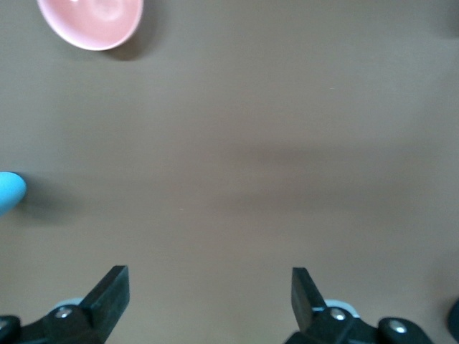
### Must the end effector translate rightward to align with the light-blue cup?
no

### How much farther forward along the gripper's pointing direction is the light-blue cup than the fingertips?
0.289 m

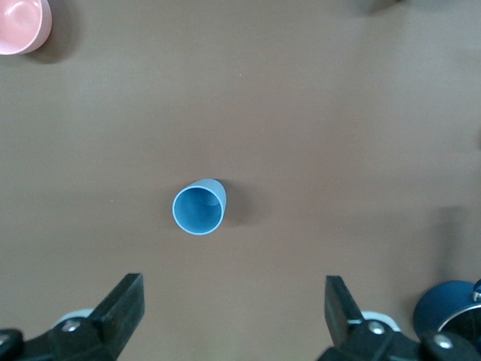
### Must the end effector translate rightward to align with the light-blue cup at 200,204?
no

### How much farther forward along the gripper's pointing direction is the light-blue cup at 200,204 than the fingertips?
0.387 m

